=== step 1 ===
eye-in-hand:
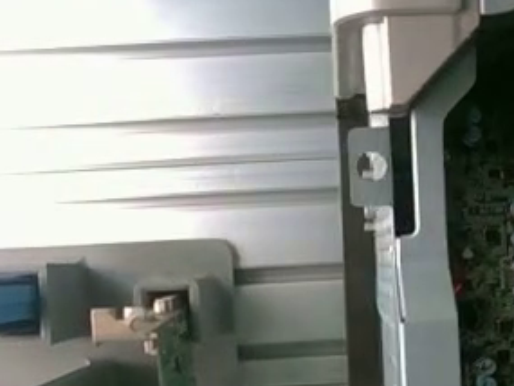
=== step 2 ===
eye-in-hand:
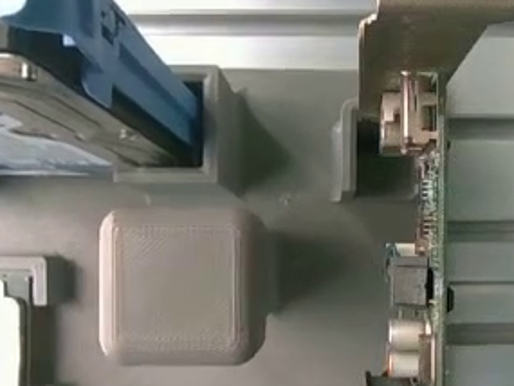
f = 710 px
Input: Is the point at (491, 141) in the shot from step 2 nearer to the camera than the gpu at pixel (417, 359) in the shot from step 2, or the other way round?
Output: The gpu at pixel (417, 359) in the shot from step 2
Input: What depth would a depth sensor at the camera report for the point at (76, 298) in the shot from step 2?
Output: Around 27.7 cm
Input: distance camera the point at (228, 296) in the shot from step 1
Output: Around 37.0 cm
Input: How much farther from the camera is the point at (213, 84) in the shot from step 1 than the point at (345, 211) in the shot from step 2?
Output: 11.7 cm
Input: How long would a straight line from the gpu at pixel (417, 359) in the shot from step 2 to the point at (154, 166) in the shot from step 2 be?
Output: Around 12.4 cm
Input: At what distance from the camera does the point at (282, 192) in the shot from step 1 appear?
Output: Around 37.7 cm
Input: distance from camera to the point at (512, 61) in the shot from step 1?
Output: Around 33.1 cm
